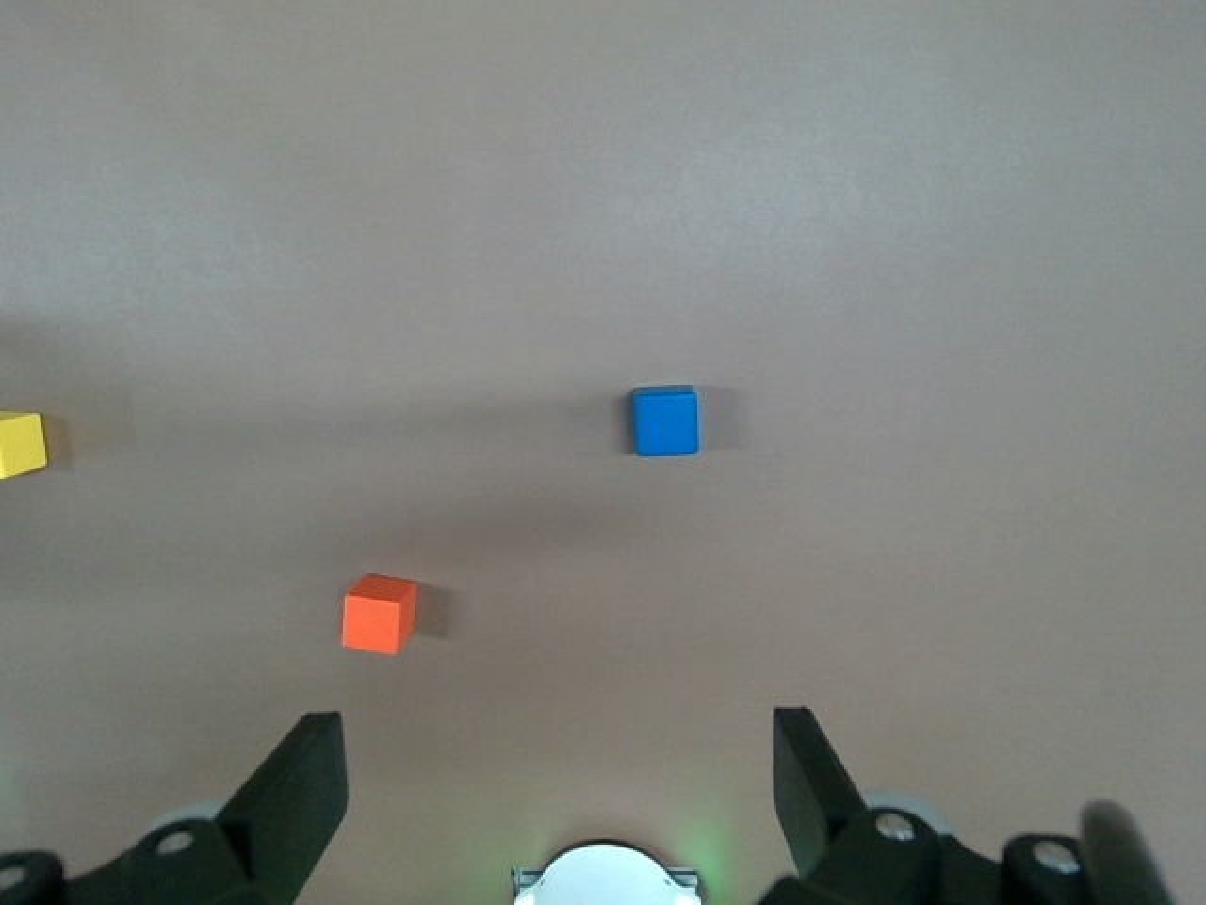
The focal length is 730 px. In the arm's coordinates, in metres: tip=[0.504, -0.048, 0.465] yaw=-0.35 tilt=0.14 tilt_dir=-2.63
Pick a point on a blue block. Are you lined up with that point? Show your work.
Blue block: pixel (664, 421)
Spot straight below the gripper: (636, 413)
Offset right in the picture ≈ 0.021 m
Offset up in the picture ≈ -0.006 m
Picture right, in the arm's axes = (cos(yaw), sin(yaw)) = (cos(-0.35), sin(-0.35)) = (0.939, -0.343)
Picture up, in the arm's axes = (-sin(yaw), cos(yaw)) = (0.343, 0.939)
Move = offset right × picture right + offset up × picture up = 0.021 × (0.939, -0.343) + (-0.006) × (0.343, 0.939) = (0.018, -0.013) m
Goal = tip + move = (0.504, -0.048) + (0.018, -0.013) = (0.522, -0.061) m
Length of the move = √(0.018² + (-0.013)²) = 0.022 m
Lined up (within 0.02 m)? 0.022 ≥ 0.02, so no
